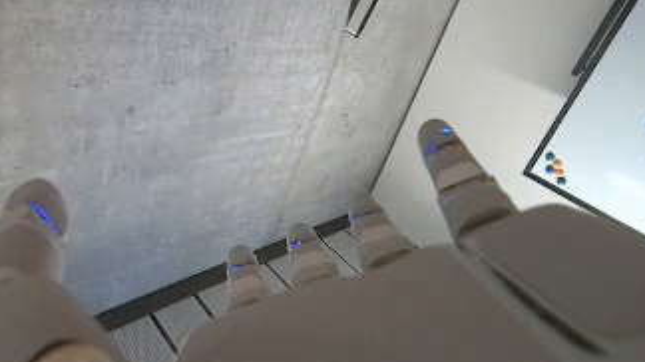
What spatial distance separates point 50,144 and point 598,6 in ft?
6.534

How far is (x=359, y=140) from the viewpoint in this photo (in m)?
2.207

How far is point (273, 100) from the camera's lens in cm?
155.6

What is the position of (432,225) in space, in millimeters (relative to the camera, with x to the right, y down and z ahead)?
(527, 204, 2427)

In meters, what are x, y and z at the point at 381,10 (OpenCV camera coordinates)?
(0.209, -0.607, 1.784)

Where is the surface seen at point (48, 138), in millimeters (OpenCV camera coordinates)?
(-668, -96, 963)

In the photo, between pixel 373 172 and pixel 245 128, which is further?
pixel 373 172

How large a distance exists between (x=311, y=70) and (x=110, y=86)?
2.609ft

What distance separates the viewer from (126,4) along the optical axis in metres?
0.952

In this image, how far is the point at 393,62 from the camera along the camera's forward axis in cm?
206.3

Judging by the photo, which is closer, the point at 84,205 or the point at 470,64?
the point at 84,205

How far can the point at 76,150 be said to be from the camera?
104.1cm

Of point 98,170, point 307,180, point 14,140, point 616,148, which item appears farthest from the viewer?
point 307,180

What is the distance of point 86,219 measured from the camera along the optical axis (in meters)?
1.182

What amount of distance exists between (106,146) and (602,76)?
5.309ft

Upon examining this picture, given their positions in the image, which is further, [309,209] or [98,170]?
[309,209]

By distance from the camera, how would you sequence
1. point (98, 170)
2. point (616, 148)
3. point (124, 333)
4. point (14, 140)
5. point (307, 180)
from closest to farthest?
point (14, 140) < point (98, 170) < point (124, 333) < point (616, 148) < point (307, 180)

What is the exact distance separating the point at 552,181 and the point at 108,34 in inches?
63.49

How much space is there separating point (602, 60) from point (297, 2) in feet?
3.400

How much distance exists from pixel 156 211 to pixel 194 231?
236 mm

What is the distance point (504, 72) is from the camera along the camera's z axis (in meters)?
2.147

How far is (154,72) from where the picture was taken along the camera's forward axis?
1.108 m

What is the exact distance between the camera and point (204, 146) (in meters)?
1.402
